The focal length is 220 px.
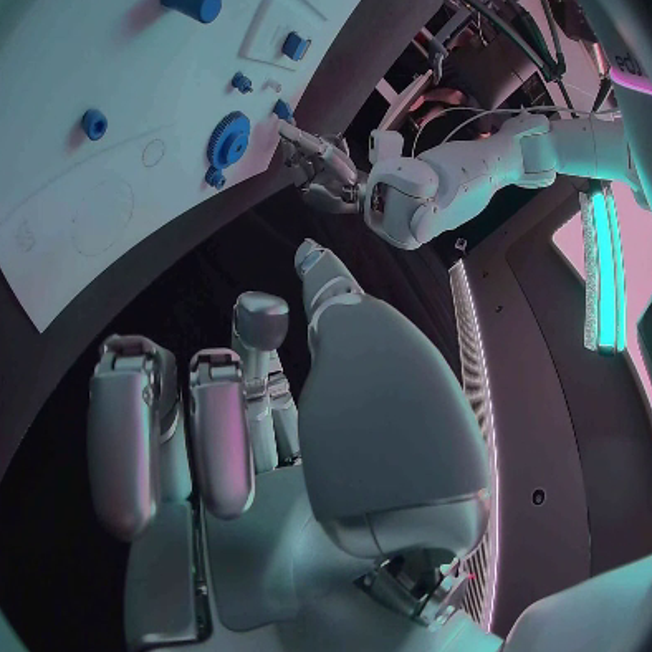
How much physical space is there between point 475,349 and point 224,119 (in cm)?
194.5

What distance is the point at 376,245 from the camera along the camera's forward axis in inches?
56.14

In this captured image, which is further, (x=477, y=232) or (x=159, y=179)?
(x=477, y=232)

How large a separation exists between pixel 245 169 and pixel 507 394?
5.505 ft

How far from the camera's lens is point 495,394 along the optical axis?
124.3cm

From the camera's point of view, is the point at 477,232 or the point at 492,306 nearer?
the point at 492,306

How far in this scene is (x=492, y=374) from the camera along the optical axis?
1.343 metres

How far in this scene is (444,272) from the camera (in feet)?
7.529

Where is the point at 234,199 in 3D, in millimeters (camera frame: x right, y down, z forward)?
(-161, -183, 353)

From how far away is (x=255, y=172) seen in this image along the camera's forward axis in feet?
1.133

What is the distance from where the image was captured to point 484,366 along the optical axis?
4.709 feet

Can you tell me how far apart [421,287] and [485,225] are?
140.0 cm

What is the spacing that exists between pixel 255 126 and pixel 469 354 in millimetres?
1893

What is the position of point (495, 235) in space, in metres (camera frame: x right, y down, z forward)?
(1.960, -0.839, 2.077)

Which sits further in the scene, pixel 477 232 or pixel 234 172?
pixel 477 232

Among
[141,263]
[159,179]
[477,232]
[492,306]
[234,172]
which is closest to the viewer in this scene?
[159,179]

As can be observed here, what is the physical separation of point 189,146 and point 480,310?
2.215 m

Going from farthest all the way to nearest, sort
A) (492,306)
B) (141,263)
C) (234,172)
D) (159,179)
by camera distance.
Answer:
(492,306), (234,172), (141,263), (159,179)

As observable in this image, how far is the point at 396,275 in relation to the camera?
1.459 metres

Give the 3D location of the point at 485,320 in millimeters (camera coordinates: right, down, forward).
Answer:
(1381, -49, 1649)

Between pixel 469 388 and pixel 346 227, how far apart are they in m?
1.258

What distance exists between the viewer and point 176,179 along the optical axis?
183 mm

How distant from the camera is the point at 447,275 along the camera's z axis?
2.341 metres
